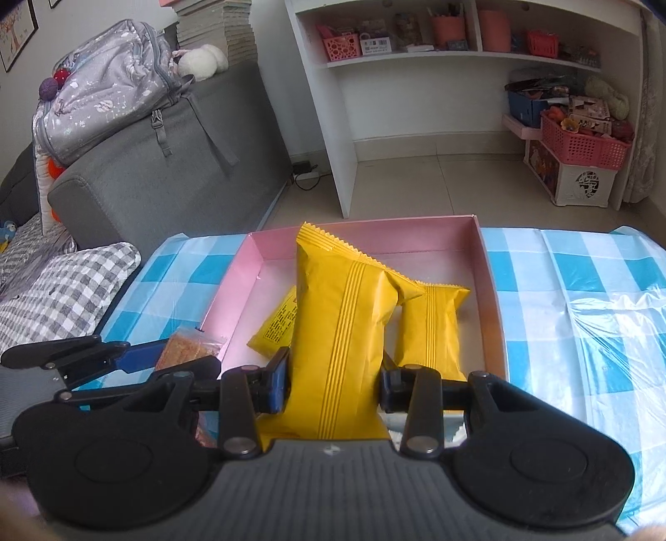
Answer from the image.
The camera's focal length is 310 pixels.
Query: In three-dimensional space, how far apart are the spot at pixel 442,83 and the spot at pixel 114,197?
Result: Around 108.0 centimetres, point to point.
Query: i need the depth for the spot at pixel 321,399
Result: Close to 10.6 centimetres.
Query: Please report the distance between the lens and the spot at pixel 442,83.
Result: 90.0 centimetres, roughly.
